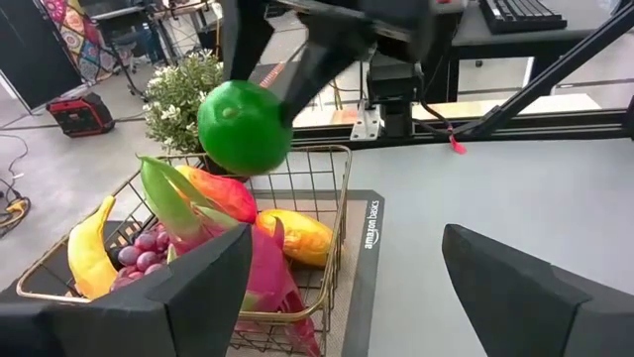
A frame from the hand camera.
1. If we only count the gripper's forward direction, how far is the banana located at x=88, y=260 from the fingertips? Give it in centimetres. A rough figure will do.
16 cm
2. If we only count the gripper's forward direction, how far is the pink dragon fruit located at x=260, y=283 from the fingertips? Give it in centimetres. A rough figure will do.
13 cm
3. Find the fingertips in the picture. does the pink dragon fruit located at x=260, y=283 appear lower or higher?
lower
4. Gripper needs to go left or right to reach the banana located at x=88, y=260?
left
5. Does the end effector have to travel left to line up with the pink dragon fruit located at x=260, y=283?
yes
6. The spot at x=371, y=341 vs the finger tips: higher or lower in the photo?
lower
